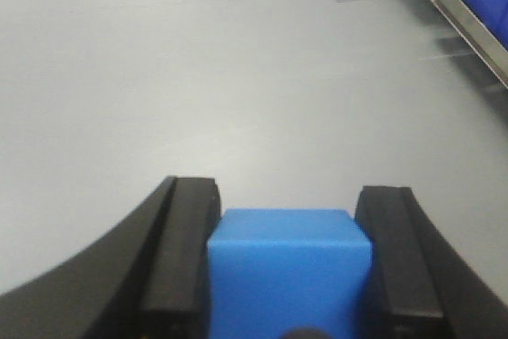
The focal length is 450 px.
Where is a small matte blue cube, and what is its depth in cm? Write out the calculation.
Pixel: (289, 269)
Opposite edges: (210, 282), (365, 282)
Size in the image = 365 - 210 = 155 px
Actual size ≈ 3.5 cm
Depth = focal length · actual size / size in the image = 450 · 3.5 / 155 = 10.2 cm
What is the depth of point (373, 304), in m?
0.095
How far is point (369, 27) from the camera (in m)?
1.684
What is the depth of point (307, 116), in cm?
136.0
